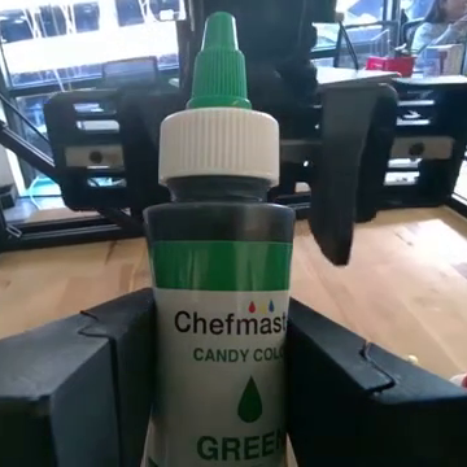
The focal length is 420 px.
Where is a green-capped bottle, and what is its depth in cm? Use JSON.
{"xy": [218, 232], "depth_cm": 8.5}
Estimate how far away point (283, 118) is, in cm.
18.9
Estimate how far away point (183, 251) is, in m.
0.087
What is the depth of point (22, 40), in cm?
322.3
